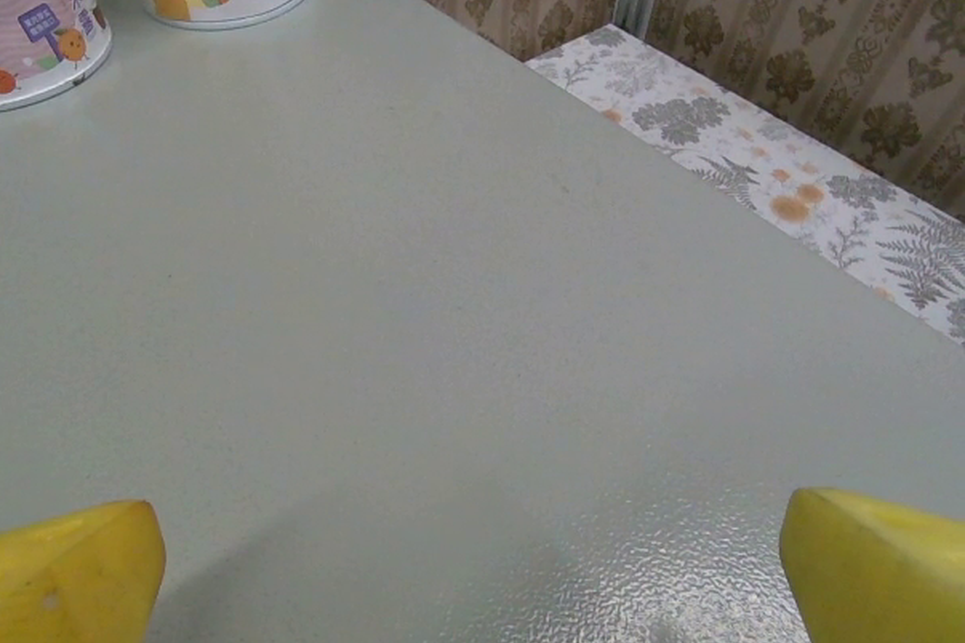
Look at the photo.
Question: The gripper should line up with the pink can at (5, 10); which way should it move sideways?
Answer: left

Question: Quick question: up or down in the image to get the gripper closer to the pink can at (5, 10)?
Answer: up

